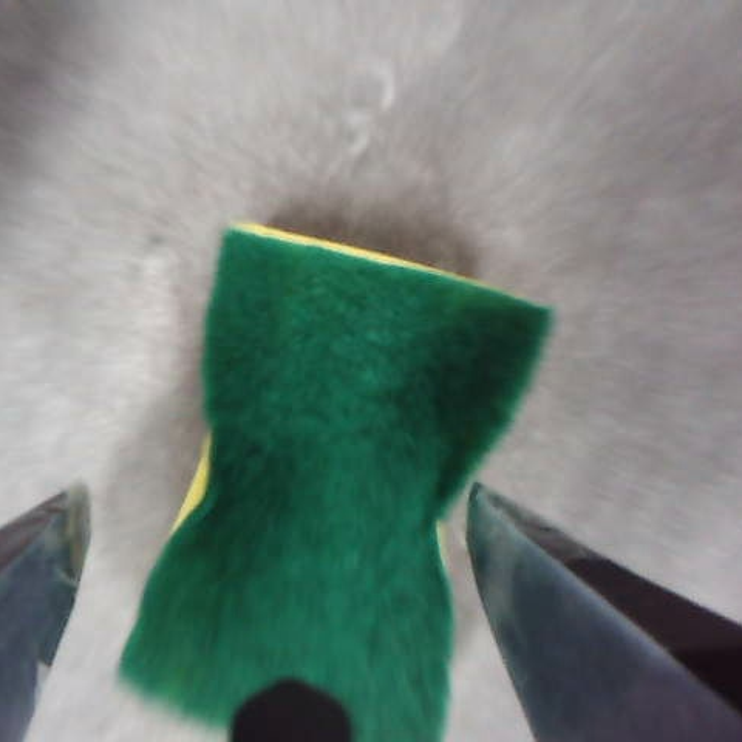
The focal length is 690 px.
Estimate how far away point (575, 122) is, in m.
0.171
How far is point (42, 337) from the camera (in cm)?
17.4
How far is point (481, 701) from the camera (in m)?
0.176
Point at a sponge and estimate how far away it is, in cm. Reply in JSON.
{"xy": [365, 374], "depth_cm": 13.7}
